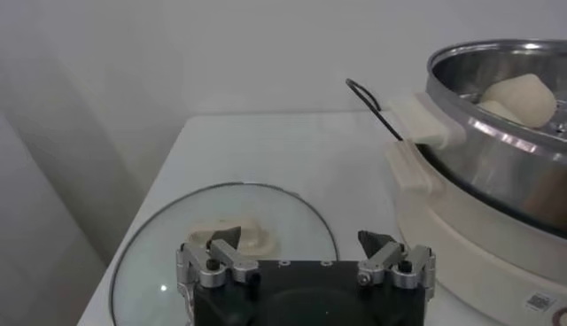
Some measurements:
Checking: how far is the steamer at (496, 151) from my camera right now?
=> About 23.4cm.
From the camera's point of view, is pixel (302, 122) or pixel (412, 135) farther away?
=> Pixel (302, 122) sits farther back.
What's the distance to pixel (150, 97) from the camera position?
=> It's roughly 65.2cm from the lens.
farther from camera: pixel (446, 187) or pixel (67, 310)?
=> That's pixel (67, 310).
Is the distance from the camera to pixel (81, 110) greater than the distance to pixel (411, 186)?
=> yes
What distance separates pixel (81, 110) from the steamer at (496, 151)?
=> Around 77.6cm, point to point.
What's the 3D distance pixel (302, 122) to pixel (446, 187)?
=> Looks like 40.9cm.
